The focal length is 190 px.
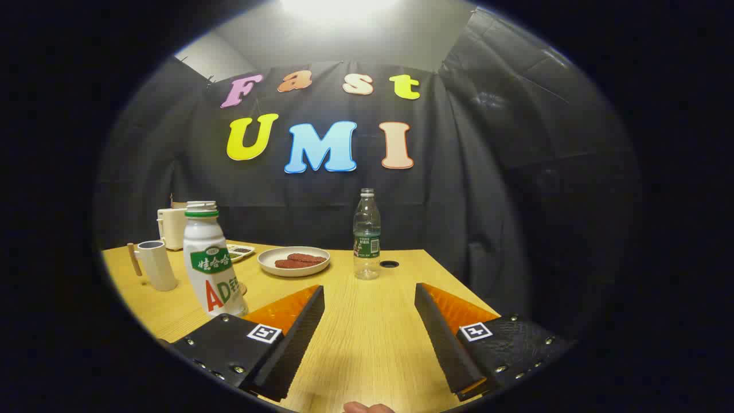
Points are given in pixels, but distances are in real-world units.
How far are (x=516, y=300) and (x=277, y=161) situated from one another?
1.382 meters

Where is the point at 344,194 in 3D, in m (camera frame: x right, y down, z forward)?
(-0.118, -0.101, 0.848)

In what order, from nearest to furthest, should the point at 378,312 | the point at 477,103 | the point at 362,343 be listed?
the point at 362,343, the point at 378,312, the point at 477,103

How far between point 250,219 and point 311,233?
1.100ft

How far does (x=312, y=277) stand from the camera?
41.4 centimetres

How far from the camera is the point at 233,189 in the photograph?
0.789 meters

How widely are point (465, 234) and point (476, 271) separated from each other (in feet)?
0.708

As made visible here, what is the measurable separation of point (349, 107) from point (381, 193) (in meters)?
0.558

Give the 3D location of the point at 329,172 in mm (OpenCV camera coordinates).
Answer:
(-191, -218, 839)

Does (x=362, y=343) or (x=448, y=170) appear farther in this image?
(x=448, y=170)

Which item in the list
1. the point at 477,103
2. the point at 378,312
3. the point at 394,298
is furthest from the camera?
the point at 477,103

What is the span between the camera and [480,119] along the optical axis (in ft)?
2.295

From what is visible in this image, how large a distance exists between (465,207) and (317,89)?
108.8 cm

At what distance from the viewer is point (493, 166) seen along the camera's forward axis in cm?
71.3

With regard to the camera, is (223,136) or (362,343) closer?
(362,343)

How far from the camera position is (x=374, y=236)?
16.30 inches

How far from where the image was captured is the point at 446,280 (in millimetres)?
377

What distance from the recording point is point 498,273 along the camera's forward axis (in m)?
0.687

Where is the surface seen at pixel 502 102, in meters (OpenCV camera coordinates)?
(0.612, -0.594, 0.549)

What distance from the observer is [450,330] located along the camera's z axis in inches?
2.91

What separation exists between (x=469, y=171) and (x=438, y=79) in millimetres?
746

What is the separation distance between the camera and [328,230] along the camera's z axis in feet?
2.767

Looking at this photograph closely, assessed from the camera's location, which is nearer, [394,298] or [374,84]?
[394,298]
